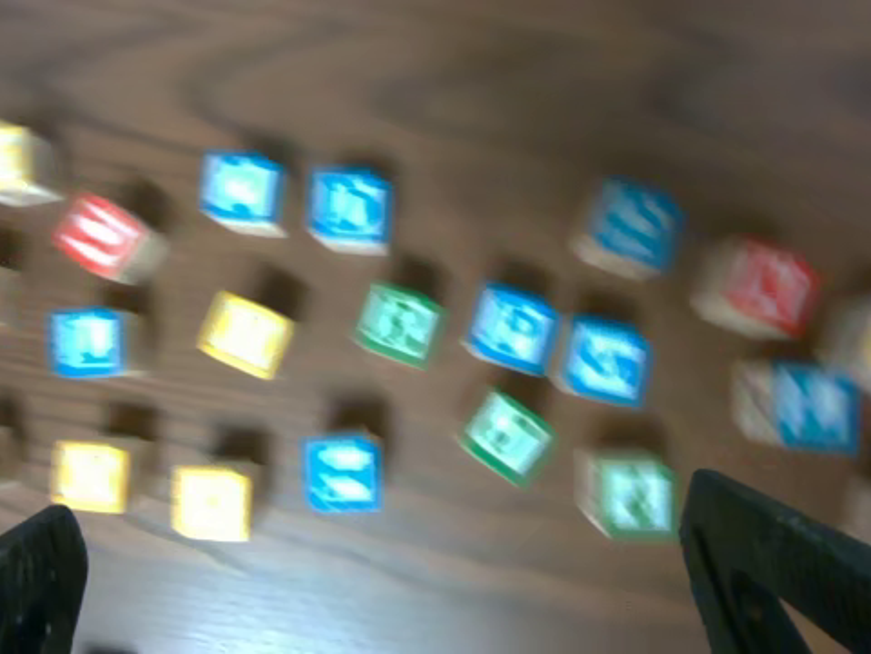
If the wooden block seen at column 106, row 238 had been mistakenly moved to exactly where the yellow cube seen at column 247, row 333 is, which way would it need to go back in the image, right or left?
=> Left.
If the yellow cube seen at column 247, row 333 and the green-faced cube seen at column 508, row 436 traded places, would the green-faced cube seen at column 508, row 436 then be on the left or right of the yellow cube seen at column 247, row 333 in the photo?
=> Left.
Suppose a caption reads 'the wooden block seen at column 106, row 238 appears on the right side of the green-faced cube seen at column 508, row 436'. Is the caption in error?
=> Yes.
